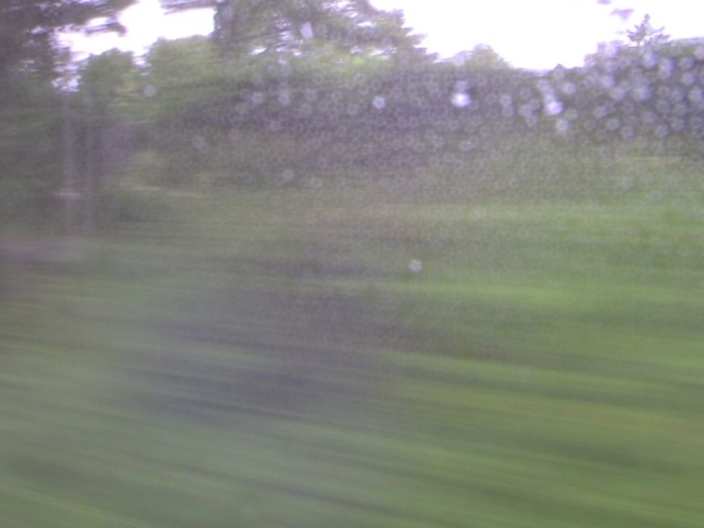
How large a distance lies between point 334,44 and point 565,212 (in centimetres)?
1535

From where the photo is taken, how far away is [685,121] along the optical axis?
32.0 feet

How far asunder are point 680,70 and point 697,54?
0.25 m

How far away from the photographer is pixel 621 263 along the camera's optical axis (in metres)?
2.16

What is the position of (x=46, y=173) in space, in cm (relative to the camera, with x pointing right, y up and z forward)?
(-515, 149, 1571)

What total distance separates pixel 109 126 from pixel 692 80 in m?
9.69

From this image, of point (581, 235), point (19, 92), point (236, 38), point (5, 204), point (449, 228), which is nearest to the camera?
point (581, 235)

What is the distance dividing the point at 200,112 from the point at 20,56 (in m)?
8.62

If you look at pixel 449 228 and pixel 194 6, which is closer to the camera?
pixel 449 228

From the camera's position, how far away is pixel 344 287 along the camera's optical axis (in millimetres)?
2825

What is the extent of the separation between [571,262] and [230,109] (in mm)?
11315

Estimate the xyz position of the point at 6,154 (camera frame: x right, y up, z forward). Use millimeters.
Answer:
(-1658, 509, 4466)

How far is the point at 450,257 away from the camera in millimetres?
2251

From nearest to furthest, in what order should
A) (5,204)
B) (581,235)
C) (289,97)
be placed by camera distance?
(581,235) → (5,204) → (289,97)

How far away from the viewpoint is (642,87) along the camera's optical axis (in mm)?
9805

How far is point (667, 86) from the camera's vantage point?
967cm

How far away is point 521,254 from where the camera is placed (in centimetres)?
225

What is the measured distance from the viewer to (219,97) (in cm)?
1313

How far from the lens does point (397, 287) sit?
2854 millimetres

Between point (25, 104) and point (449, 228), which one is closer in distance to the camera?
point (449, 228)

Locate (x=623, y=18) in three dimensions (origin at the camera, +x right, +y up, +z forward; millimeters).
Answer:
(3901, 3387, 12855)

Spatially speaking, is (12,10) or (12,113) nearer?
(12,113)

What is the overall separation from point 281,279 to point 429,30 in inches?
2768
